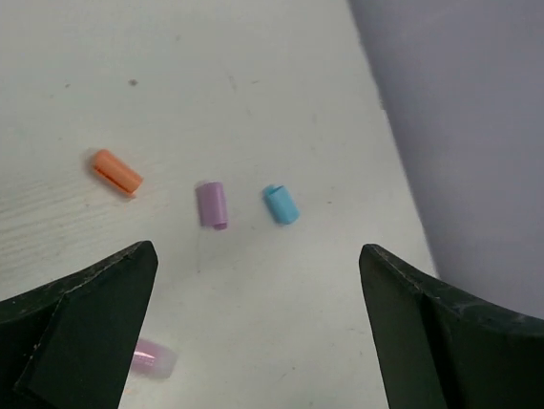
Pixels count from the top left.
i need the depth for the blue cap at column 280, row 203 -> about 40.7 centimetres
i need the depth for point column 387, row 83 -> about 63.3 centimetres
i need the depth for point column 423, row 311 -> about 8.8 centimetres
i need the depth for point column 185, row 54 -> about 37.6 centimetres
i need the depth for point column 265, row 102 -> about 43.6 centimetres
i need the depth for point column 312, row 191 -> about 46.3 centimetres
